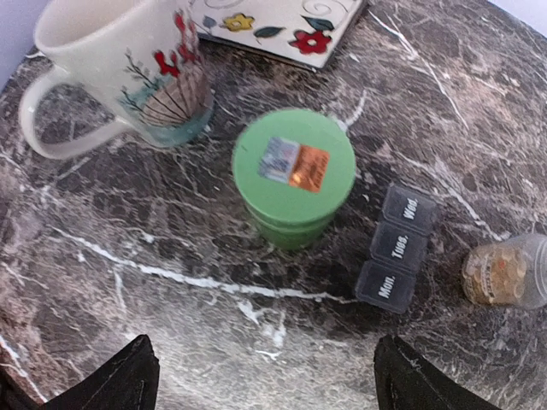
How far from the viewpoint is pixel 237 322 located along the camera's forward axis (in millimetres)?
200

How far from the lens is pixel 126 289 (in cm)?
21.1

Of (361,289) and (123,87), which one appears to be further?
(361,289)

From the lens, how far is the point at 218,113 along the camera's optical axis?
0.244m

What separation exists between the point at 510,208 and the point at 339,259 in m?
0.175

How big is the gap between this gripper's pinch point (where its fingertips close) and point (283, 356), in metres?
0.114

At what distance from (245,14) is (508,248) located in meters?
0.316

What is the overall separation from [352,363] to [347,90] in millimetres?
226

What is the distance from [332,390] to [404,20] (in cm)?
37.4

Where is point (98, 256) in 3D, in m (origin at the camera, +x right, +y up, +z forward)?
(-0.141, -0.043, 0.219)

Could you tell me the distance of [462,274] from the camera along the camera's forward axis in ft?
0.625

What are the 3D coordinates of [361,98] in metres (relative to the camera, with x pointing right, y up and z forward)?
(0.085, 0.095, 0.239)

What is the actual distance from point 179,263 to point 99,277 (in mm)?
76

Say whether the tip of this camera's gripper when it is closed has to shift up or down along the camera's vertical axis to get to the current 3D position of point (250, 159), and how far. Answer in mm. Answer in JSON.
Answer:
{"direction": "up", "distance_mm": 70}

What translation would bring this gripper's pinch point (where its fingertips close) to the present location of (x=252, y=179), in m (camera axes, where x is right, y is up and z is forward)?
(-0.005, 0.062, 0.020)

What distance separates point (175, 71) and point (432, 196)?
0.211 metres

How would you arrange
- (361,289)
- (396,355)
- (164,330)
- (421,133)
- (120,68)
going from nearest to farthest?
(396,355)
(120,68)
(361,289)
(164,330)
(421,133)

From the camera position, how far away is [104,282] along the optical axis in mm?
213

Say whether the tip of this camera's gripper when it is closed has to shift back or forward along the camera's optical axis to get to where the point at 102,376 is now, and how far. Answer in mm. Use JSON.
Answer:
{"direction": "back", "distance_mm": 30}

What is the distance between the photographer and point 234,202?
0.730 ft

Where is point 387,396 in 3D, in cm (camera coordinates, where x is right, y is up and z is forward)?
(4.3, -6.7, 8.1)

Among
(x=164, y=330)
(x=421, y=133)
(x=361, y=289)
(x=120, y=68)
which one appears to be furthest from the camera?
(x=421, y=133)

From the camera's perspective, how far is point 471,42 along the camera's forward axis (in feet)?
0.830

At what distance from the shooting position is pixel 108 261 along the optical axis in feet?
0.712

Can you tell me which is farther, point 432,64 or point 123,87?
point 432,64

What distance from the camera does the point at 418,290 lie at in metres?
0.196

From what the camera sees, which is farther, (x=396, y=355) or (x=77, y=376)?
(x=77, y=376)
